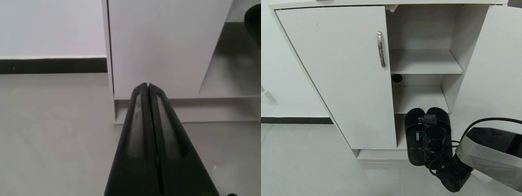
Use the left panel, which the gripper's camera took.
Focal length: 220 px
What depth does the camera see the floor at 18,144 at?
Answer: 61.3 cm
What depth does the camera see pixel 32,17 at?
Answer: 63.5 cm
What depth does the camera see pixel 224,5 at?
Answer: 39.3 cm
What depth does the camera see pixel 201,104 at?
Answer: 68.3 cm
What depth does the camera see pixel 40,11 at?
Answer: 62.3 cm
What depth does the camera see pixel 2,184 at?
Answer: 54.5 cm
